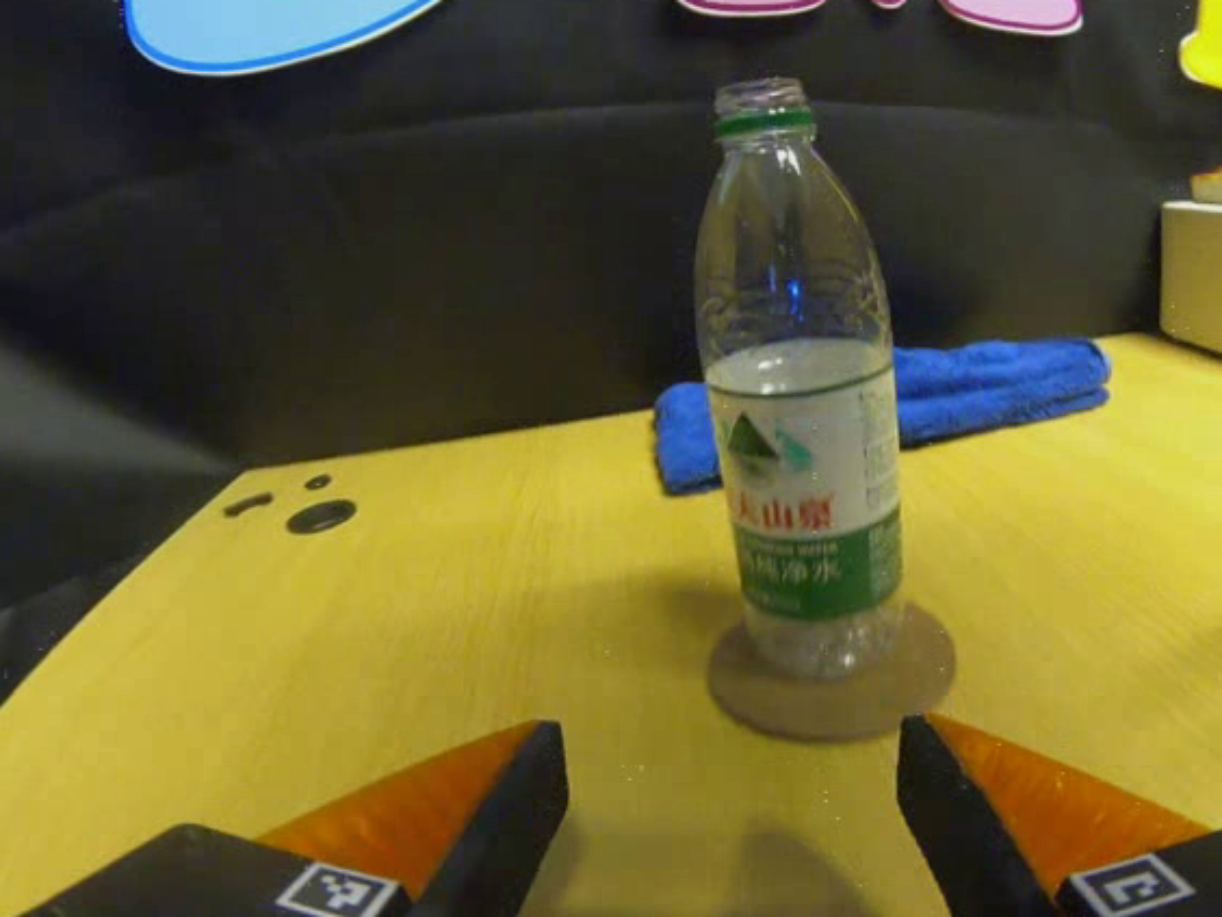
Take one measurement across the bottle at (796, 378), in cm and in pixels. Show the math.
Real size ≈ 5.7 cm
Endpoints: (710, 390), (891, 367)
Size in pixels = sqrt((891 - 710)^2 + (390 - 367)^2) = 182 px
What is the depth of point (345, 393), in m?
0.500
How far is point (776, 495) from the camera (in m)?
0.221
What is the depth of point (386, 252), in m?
0.448
